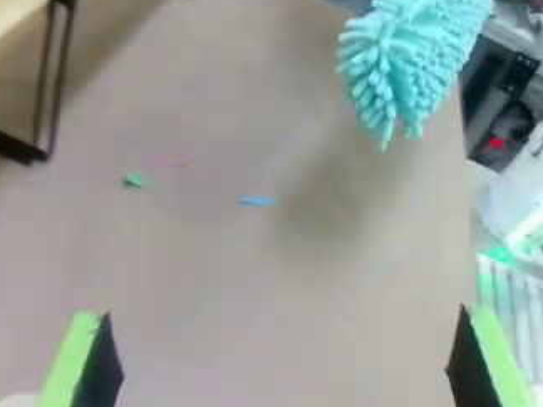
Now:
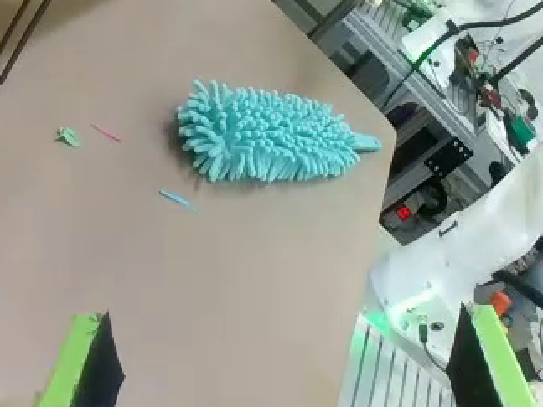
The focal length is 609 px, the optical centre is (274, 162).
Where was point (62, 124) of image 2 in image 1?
[125, 169]
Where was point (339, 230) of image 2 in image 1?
[429, 179]
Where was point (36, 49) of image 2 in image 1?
[74, 108]
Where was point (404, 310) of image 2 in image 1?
[522, 236]
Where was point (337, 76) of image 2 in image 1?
hidden
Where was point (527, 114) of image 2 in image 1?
out of view
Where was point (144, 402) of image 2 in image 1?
out of view
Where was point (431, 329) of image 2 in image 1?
out of view
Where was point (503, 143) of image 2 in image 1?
out of view
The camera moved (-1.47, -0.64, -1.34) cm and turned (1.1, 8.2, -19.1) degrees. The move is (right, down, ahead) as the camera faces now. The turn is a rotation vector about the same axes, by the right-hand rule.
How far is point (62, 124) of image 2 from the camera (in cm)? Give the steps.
In image 1: (125, 169)
Lens distortion: too large to triangulate
Depth by eye ≈ 51.2 cm
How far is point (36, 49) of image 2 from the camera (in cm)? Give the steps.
In image 1: (74, 108)
Lens distortion: too large to triangulate
Depth by eye ≈ 54.0 cm
